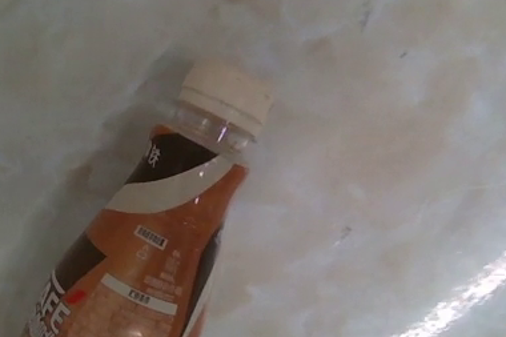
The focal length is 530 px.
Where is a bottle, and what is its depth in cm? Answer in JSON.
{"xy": [128, 329], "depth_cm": 16.1}
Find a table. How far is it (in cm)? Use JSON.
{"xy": [468, 103], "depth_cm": 20.0}
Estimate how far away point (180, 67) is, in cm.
20.7
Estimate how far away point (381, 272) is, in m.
0.209
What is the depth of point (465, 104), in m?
0.200
